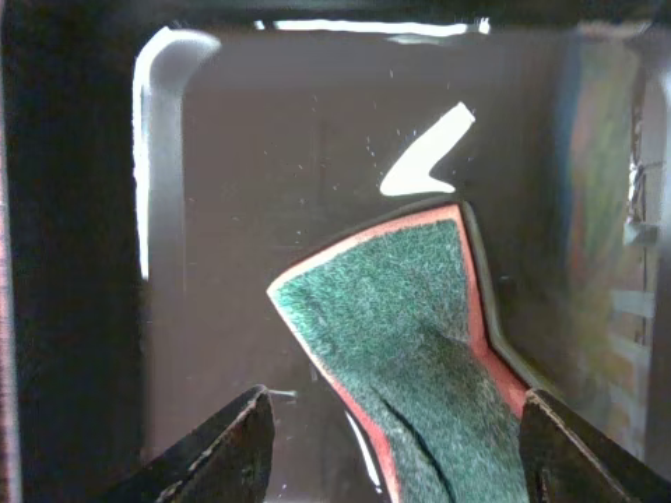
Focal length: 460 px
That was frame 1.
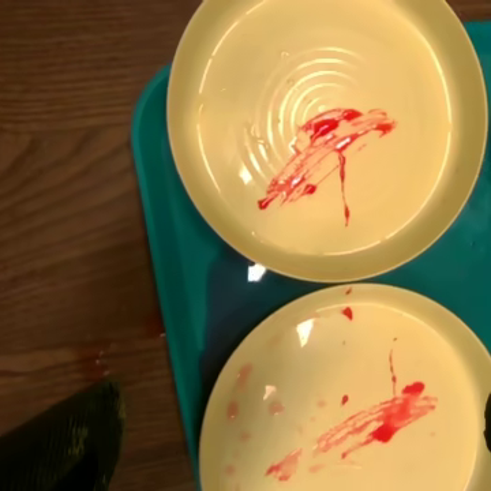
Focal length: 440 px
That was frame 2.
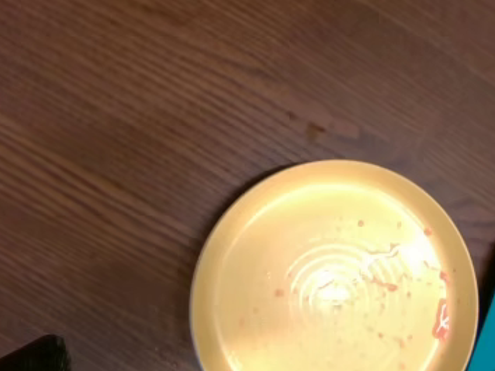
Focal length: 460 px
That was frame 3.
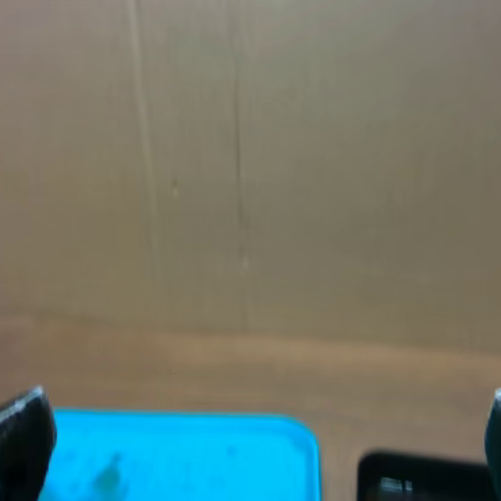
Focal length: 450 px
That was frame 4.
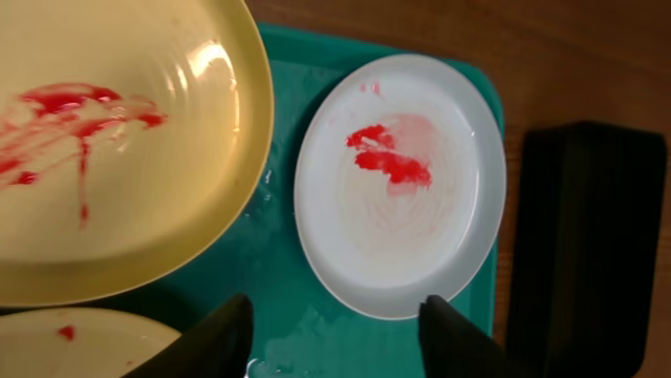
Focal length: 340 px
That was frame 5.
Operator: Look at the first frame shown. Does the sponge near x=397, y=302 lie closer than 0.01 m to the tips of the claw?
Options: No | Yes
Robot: No
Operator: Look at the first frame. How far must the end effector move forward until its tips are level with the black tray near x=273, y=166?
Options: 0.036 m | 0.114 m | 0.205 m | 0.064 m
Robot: 0.064 m
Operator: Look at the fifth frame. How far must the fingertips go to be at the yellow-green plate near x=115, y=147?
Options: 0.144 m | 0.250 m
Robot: 0.144 m
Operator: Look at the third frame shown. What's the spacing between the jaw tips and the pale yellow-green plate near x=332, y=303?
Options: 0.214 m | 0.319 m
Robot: 0.214 m
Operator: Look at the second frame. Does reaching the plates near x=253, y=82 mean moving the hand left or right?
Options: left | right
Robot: left
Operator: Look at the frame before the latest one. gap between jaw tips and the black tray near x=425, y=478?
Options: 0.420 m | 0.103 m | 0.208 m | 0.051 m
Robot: 0.420 m
